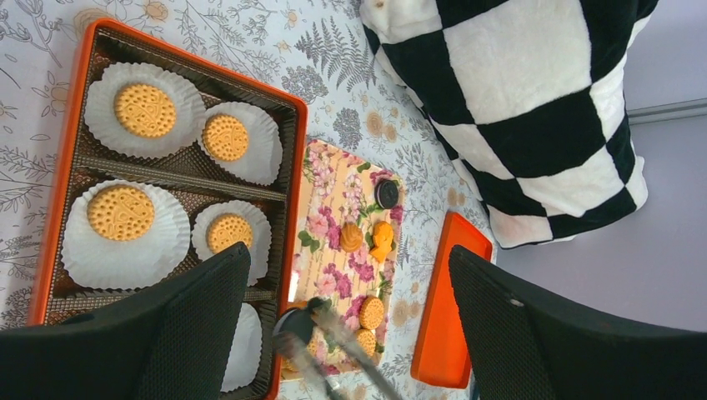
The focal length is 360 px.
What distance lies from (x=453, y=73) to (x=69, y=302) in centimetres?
49.5

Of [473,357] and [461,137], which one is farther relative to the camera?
[461,137]

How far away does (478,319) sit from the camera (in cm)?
11.5

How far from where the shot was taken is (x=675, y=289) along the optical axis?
27.52 inches

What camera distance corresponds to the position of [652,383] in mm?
53

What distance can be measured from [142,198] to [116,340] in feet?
0.95

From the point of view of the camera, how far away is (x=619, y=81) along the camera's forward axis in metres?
0.51

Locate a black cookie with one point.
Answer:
(292,321)

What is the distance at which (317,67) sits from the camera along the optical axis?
0.48m

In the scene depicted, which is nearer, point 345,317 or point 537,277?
point 345,317

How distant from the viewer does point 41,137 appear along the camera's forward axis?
10.90 inches

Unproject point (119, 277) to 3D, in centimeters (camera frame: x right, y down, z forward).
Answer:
(-20.4, 6.4, 30.6)

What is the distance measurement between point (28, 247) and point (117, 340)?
291mm

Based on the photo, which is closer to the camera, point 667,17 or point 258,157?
point 258,157

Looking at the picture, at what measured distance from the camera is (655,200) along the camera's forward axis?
2.451 feet

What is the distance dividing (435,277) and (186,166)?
1.584 feet

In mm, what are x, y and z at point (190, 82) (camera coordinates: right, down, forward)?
(-159, -117, 343)

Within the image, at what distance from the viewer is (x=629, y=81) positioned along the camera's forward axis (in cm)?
74.1
